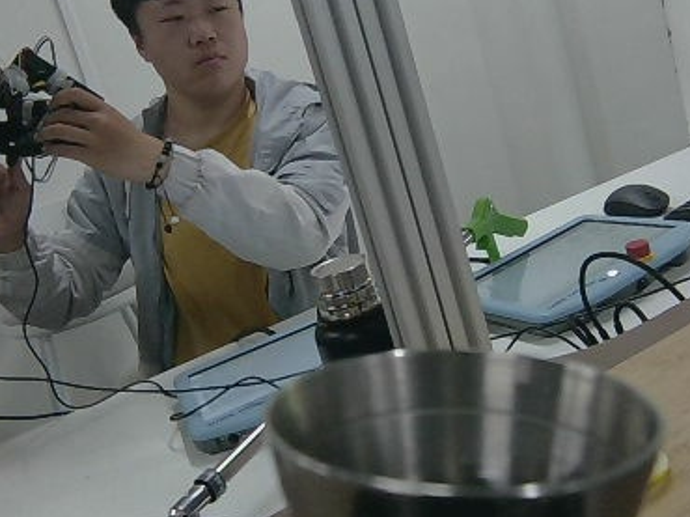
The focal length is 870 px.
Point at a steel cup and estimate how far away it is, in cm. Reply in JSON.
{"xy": [407, 497], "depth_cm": 8.2}
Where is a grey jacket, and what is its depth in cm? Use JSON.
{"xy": [280, 211], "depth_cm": 120.9}
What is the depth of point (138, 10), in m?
1.295
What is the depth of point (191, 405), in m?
1.019
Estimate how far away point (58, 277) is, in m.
1.341
